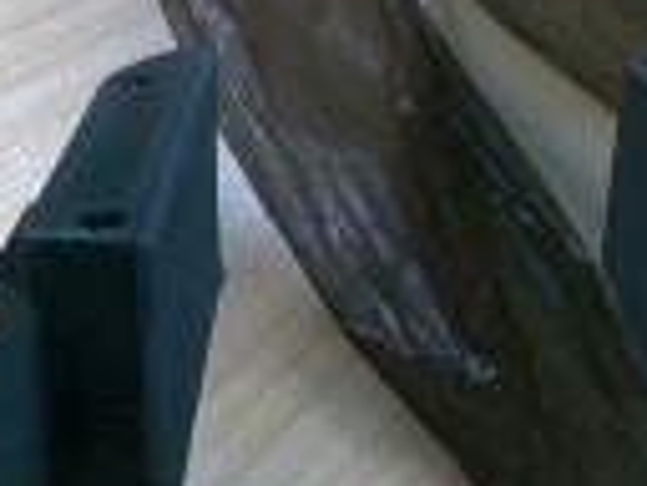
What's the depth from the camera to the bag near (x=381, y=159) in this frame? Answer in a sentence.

The camera sees the bag near (x=381, y=159) at a depth of 17.8 cm.

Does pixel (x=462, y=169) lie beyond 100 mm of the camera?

Yes

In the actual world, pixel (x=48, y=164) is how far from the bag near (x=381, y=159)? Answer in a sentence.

Measured point to point, pixel (x=48, y=164) and the bag near (x=381, y=159) are 9.1 cm apart.

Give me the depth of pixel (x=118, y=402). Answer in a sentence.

The estimated depth of pixel (x=118, y=402) from the camera is 7.9 cm.

